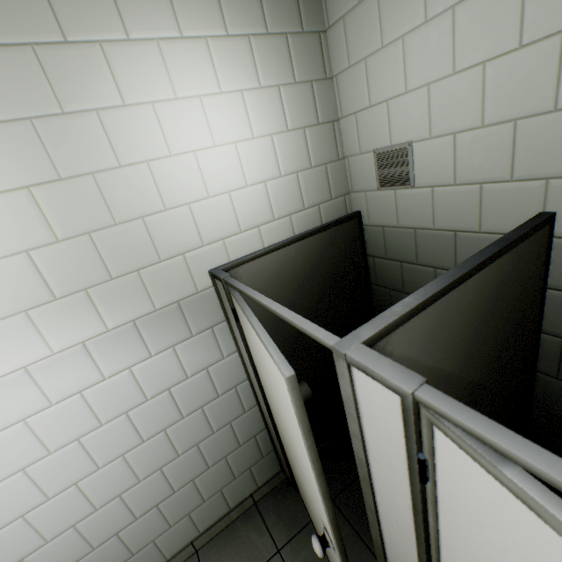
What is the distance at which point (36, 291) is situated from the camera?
130 cm

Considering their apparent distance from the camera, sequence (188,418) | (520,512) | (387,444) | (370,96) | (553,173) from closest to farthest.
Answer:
(520,512) < (387,444) < (553,173) < (370,96) < (188,418)

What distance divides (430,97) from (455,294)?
1.10m

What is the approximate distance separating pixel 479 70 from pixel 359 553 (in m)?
2.80

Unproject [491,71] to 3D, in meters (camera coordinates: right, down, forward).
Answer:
(0.88, -0.88, 1.18)

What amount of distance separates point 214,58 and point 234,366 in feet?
5.96

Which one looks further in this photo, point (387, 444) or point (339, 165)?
point (339, 165)

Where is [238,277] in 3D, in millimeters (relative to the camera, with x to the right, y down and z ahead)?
(-257, -19, 1698)

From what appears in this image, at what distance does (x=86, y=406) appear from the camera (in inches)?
59.7

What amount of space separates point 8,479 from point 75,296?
98cm

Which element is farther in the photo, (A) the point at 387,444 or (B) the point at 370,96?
(B) the point at 370,96

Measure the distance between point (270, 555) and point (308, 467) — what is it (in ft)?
5.26

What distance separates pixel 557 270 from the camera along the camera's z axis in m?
1.26

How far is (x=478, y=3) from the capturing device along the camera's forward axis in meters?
1.13

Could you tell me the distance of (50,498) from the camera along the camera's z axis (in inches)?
59.9

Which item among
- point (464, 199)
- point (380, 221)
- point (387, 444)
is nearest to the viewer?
point (387, 444)

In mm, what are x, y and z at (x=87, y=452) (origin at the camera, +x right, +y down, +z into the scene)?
(-1081, 958, 1568)

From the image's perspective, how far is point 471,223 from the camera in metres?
1.48

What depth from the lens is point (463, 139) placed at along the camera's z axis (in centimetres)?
136

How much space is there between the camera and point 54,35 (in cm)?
116

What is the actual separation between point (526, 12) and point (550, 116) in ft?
1.25

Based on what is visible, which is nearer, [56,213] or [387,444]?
[387,444]

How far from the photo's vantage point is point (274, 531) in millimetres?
2080
